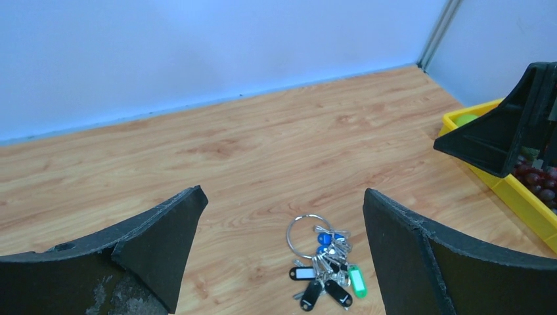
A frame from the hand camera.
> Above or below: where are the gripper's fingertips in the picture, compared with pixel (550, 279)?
In the picture, the gripper's fingertips are above pixel (550, 279).
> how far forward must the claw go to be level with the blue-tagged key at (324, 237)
About 5.0 inches.
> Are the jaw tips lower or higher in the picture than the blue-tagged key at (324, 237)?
The jaw tips are higher in the picture.
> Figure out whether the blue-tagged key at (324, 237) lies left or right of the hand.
Looks like right.
